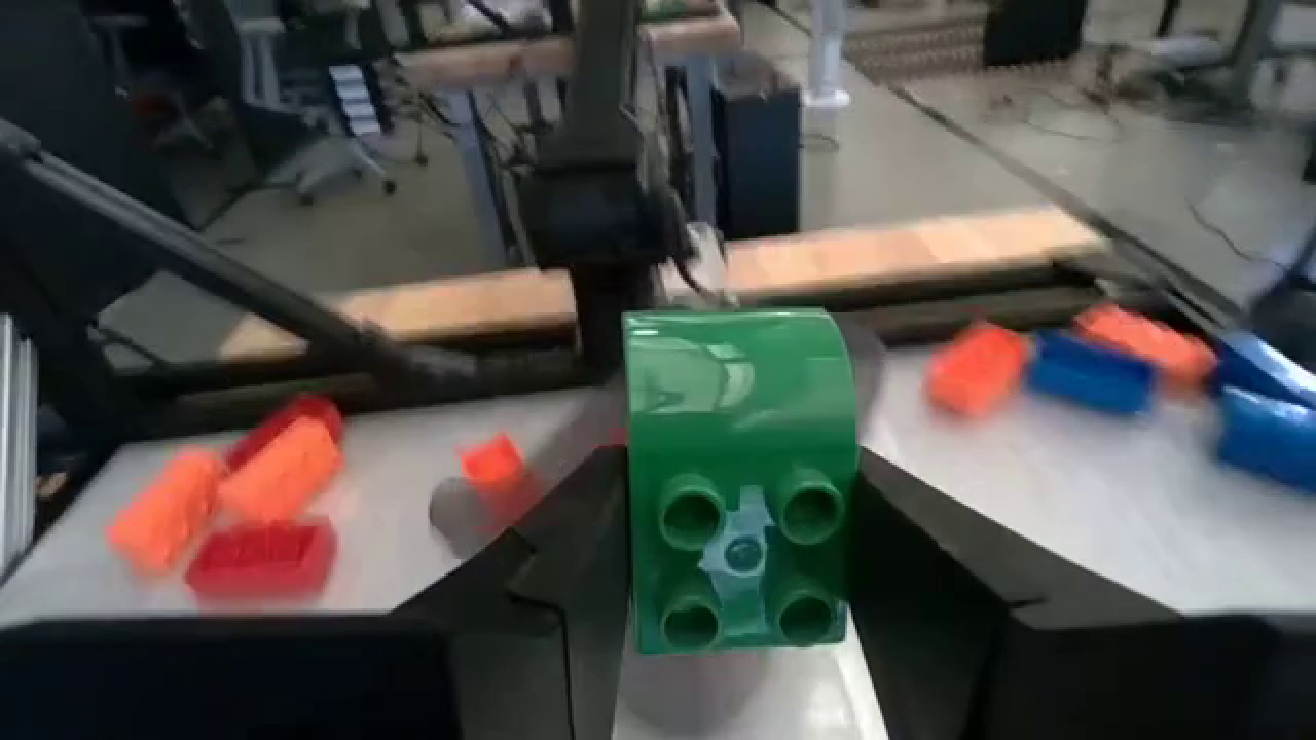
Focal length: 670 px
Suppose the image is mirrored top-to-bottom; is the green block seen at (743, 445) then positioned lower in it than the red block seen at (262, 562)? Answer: yes
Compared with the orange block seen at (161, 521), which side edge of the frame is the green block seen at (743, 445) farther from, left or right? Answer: left
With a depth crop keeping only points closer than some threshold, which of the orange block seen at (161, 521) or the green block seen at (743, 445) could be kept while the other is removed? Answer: the green block
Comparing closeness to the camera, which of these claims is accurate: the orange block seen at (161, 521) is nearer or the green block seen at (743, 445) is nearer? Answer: the green block is nearer
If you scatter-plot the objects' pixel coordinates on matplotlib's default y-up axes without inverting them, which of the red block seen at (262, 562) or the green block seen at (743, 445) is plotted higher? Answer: the red block
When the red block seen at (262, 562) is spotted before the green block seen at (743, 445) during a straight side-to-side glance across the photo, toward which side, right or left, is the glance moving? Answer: right
